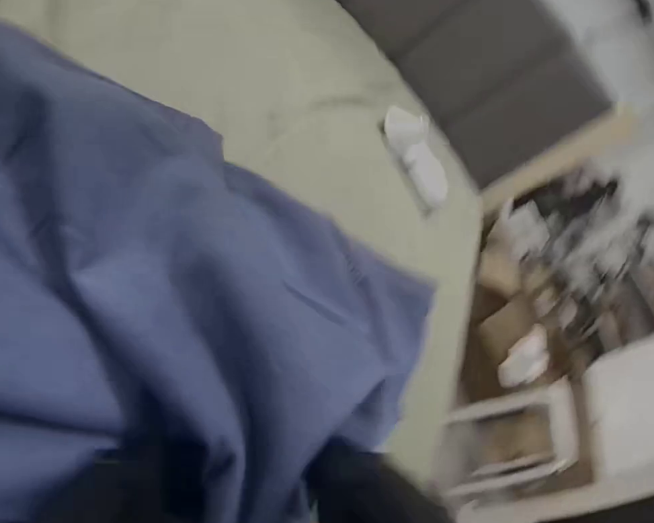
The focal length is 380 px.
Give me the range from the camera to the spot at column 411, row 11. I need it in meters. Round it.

0.65 m

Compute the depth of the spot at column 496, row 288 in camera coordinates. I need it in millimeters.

1552 mm

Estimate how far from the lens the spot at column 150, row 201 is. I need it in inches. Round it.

4 in

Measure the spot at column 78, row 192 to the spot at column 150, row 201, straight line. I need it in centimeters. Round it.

2 cm

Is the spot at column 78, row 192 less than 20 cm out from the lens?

Yes

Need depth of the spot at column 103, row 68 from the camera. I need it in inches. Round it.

6 in

